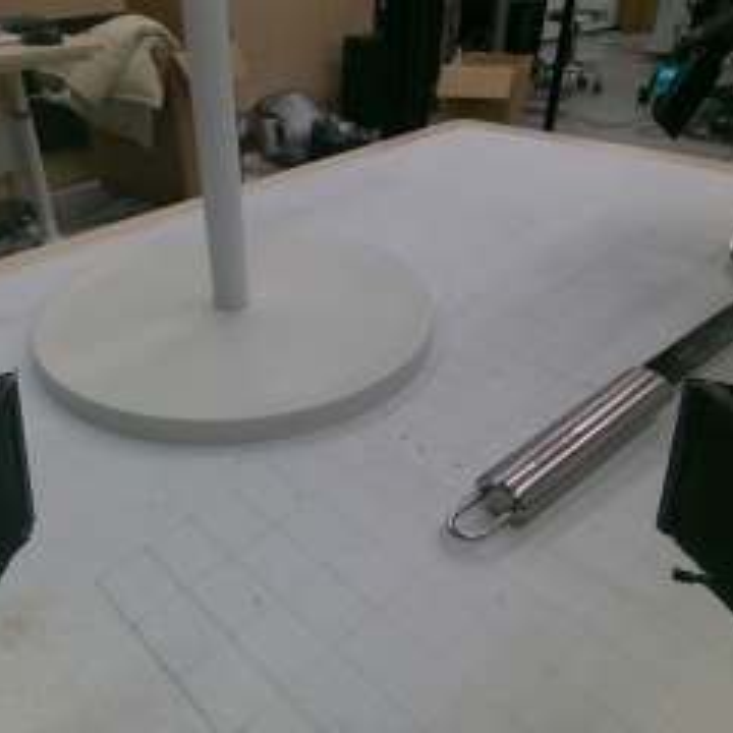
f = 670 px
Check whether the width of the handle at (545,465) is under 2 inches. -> yes
